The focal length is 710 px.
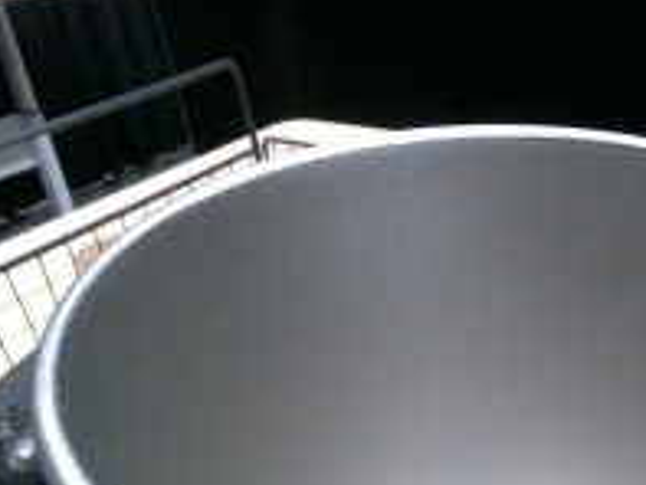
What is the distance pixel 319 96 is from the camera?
168.3 cm

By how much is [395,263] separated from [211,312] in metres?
0.026

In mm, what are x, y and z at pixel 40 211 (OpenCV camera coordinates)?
(-899, -97, 2397)

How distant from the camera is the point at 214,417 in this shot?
0.278 ft

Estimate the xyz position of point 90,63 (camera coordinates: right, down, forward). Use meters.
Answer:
(-0.737, -0.571, 2.392)

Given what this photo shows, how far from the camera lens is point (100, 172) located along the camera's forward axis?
251.8cm

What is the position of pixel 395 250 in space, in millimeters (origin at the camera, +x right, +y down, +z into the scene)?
(10, 1, 96)

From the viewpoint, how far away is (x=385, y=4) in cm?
145.4

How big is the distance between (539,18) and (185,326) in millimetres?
1249

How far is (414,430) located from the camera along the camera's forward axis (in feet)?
0.339

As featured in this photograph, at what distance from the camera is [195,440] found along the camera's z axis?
0.267 feet

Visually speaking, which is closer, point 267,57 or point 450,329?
point 450,329

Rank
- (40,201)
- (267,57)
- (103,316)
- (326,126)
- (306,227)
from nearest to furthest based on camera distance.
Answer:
(103,316) < (306,227) < (326,126) < (267,57) < (40,201)

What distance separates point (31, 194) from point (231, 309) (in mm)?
2530

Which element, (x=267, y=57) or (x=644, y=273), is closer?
(x=644, y=273)

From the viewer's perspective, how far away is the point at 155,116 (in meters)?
2.606

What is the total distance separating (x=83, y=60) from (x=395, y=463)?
2.469 m

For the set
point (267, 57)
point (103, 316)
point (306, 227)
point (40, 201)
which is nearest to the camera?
point (103, 316)

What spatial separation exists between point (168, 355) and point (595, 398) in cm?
5.6

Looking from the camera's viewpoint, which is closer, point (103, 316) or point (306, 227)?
point (103, 316)

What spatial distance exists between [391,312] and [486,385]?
1.8 cm

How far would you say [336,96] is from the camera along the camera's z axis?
1644mm

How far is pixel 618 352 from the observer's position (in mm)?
90
